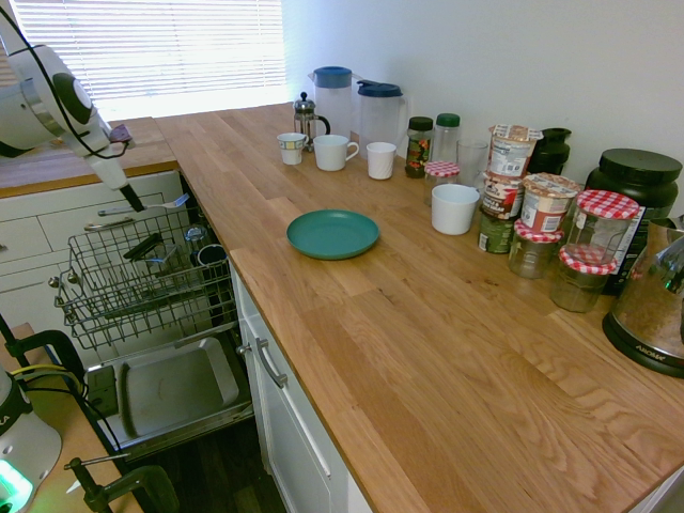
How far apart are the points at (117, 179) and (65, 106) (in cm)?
16.3
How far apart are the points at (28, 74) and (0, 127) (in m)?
0.101
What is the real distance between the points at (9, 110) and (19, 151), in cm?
7.4
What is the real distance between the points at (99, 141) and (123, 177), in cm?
7.7
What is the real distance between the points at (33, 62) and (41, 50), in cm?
3.1
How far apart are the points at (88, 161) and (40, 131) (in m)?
0.098
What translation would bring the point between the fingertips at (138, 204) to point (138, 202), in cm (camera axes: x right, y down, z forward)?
0.7, -0.3, -1.4
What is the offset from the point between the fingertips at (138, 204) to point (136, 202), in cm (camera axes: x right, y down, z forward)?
0.3, -0.3, -1.7
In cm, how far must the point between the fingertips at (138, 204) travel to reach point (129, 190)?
5.0
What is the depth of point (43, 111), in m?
0.671
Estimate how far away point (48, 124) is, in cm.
68.5
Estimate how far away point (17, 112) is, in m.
0.662
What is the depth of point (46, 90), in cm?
66.6
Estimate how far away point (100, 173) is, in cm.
79.4
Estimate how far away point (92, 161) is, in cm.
78.1
